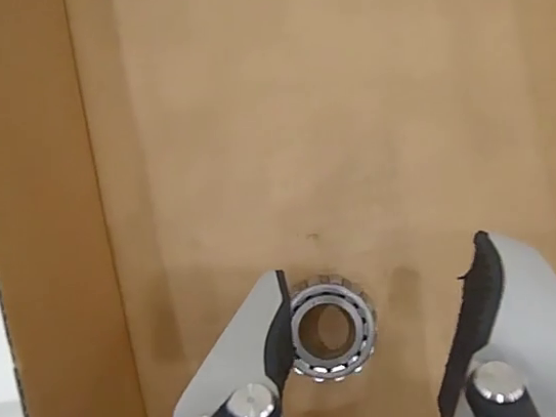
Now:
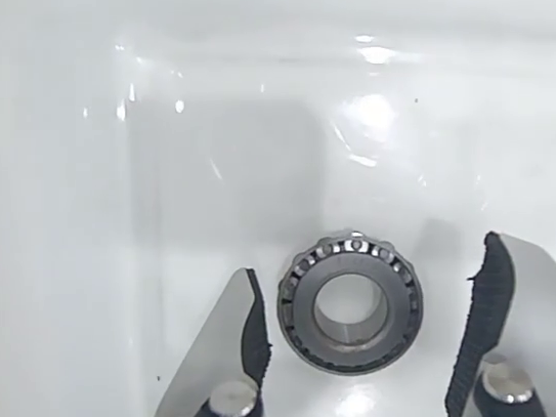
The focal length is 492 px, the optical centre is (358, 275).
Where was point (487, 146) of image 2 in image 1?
out of view
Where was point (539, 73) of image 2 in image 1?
out of view
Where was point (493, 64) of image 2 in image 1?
out of view
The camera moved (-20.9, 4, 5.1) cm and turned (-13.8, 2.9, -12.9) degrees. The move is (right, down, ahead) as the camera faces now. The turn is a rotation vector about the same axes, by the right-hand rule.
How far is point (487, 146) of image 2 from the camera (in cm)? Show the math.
Same point in image 1: out of view, so can't triangulate
Estimated depth ≈ 13.2 cm
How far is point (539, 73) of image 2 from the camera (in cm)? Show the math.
Same point in image 1: out of view, so can't triangulate
Estimated depth ≈ 12.8 cm
